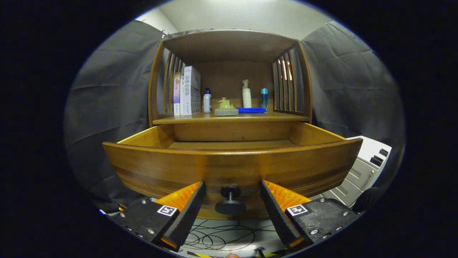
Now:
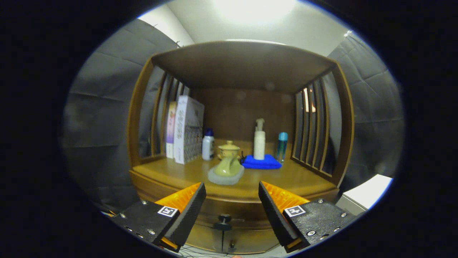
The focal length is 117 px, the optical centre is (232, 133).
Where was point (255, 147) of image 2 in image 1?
[244, 100]
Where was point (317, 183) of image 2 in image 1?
[294, 116]
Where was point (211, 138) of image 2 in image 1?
[209, 95]
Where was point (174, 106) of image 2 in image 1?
[178, 75]
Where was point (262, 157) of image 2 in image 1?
[250, 107]
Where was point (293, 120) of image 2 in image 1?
[271, 81]
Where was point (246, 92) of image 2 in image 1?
[232, 63]
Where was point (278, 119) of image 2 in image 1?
[260, 80]
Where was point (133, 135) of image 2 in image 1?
[154, 94]
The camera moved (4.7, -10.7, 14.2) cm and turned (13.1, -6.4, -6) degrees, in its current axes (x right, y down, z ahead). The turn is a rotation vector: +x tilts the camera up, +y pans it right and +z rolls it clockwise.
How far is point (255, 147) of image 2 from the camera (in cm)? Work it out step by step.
Same point in image 1: (244, 100)
Lens distortion: too large to triangulate
Estimated depth ≈ 44.4 cm
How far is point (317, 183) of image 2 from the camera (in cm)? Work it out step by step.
Same point in image 1: (294, 116)
Lens distortion: too large to triangulate
Estimated depth ≈ 21.2 cm
